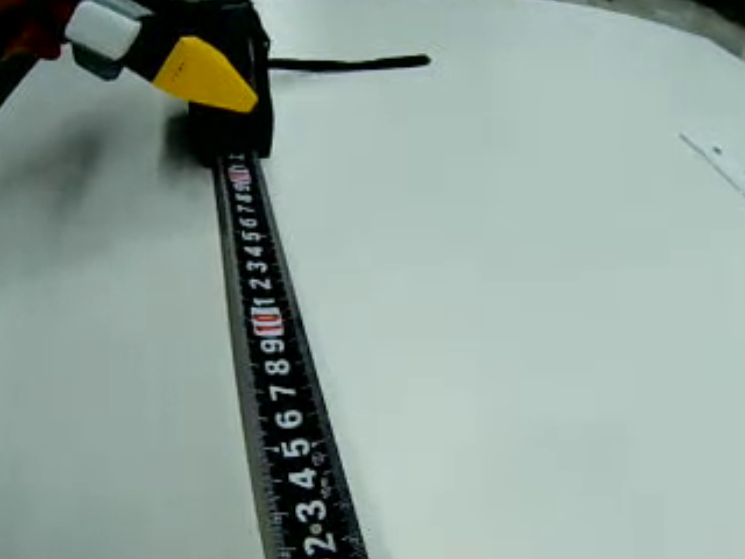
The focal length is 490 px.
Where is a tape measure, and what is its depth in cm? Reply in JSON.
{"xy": [303, 499], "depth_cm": 12.6}
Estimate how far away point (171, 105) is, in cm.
31.3
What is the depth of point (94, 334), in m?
0.183
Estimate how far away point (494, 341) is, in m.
0.182
